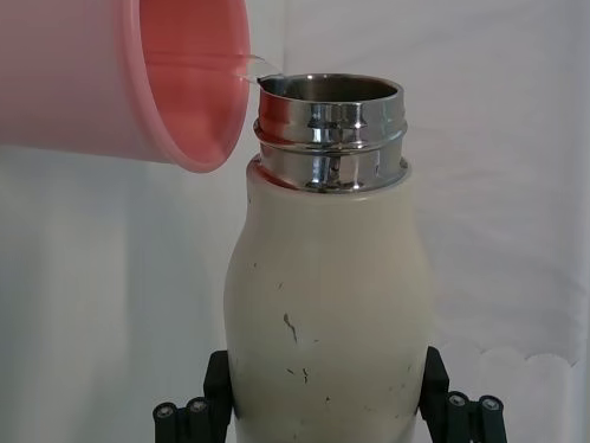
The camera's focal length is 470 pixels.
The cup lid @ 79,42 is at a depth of 3.9 inches.
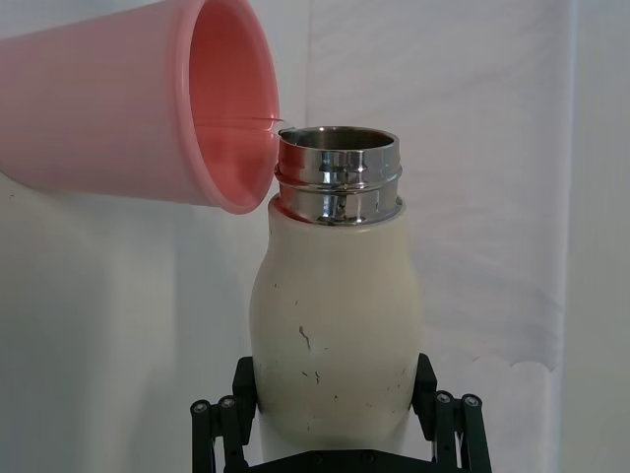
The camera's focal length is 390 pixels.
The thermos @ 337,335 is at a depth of 4.8 inches.
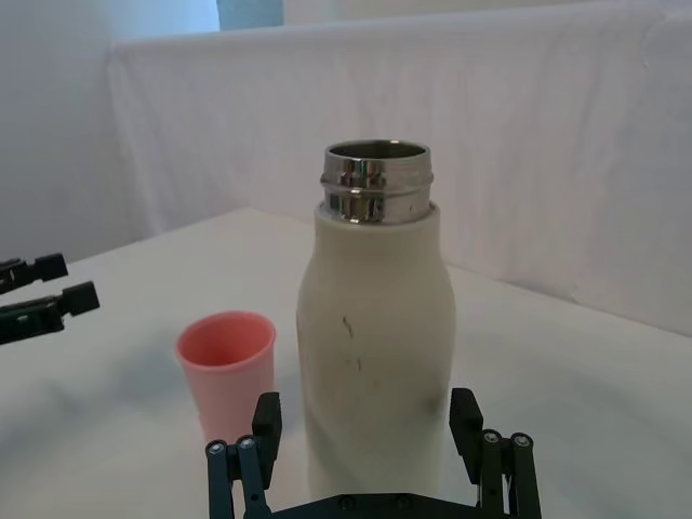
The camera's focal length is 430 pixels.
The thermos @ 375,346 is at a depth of 6.1 inches.
